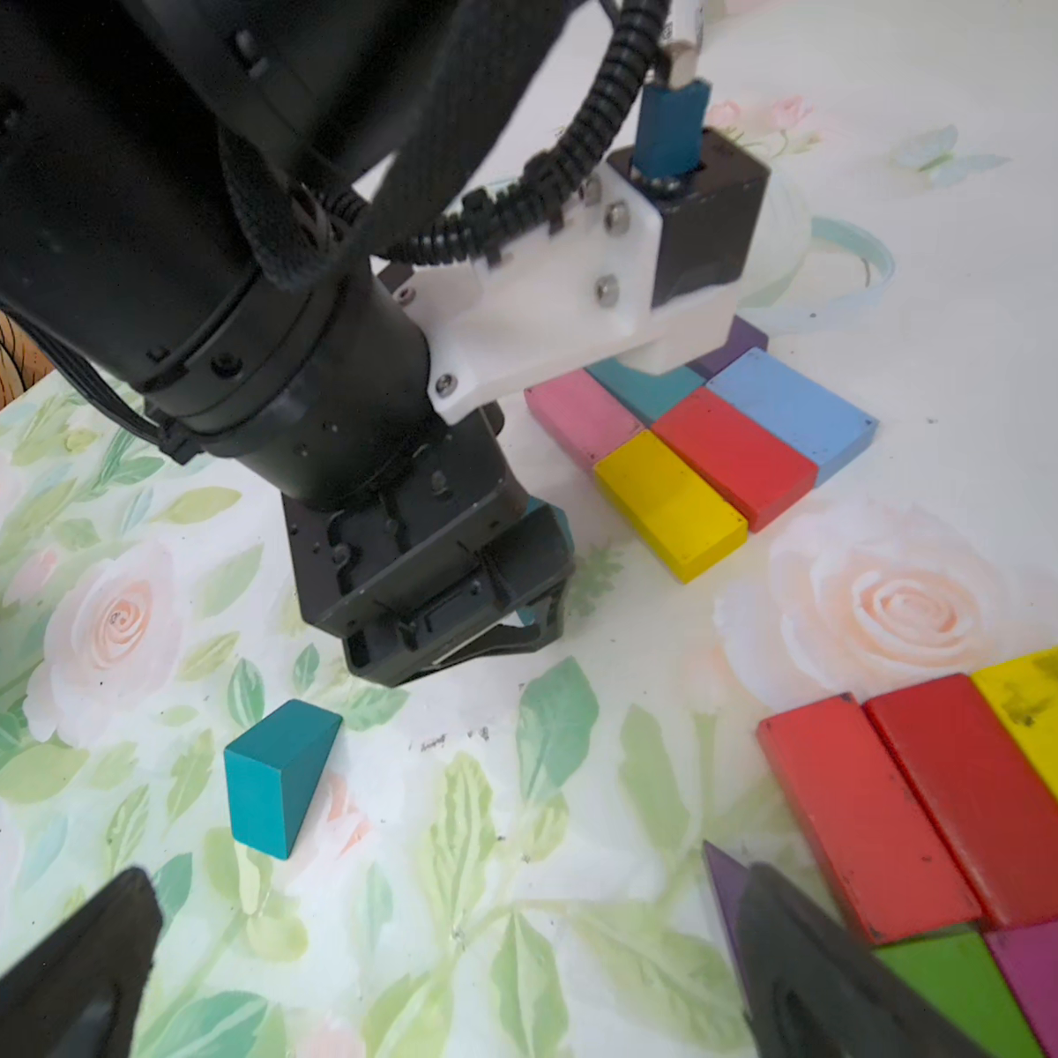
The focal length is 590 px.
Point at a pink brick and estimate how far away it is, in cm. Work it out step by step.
Location: (579, 413)
Edge pixels: (553, 438), (606, 390)
Apparent size = √((606 − 553)² + (438 − 390)²) = 72 px
Physical size ≈ 3.2 cm
Distance from the camera = focal length × physical size / apparent size = 590 × 3.2 / 72 = 26.2 cm
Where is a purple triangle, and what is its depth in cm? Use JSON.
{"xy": [726, 872], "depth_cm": 17.8}
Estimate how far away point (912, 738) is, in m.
0.175
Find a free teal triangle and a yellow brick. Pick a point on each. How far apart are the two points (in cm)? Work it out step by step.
Free teal triangle: pixel (274, 758), depth ≈ 23.2 cm
Yellow brick: pixel (691, 526), depth ≈ 23.1 cm
Difference in the image plane ≈ 18.3 cm
Depth difference = 23.2 − 23.1 = 0.1 cm
Straight-line distance = √(difference in the image plane² + depth difference²) = √(18.3² + 0.1²) = 18.3 cm
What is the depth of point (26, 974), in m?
0.071
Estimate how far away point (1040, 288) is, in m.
0.244
